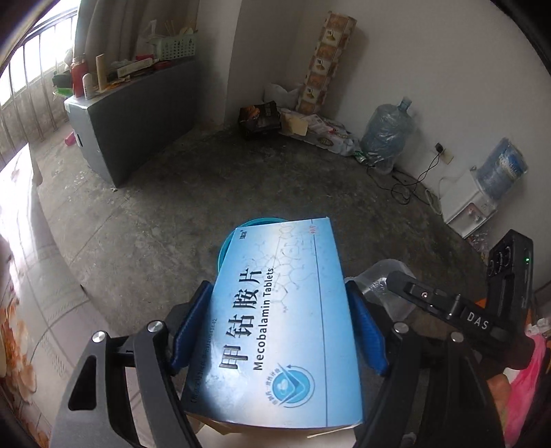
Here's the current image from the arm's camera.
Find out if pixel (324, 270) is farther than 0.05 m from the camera yes
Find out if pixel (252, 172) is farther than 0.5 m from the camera yes
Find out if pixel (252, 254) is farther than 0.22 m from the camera no
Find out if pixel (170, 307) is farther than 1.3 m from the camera no
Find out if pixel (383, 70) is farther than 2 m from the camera no
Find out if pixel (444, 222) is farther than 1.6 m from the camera no
